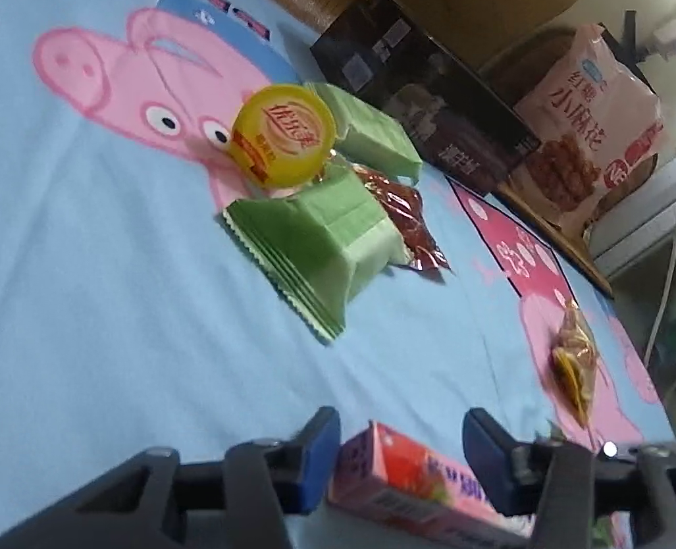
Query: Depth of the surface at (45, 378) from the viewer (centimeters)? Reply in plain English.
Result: 10.8 cm or so.
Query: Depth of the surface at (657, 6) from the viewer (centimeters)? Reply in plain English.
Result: 49.0 cm or so.
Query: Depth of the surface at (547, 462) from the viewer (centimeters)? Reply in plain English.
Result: 9.2 cm or so.
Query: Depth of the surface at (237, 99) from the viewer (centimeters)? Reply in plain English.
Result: 25.5 cm or so.
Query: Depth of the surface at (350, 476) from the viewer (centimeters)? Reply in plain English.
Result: 13.6 cm or so.
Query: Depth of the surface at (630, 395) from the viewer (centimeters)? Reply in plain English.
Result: 43.9 cm or so.
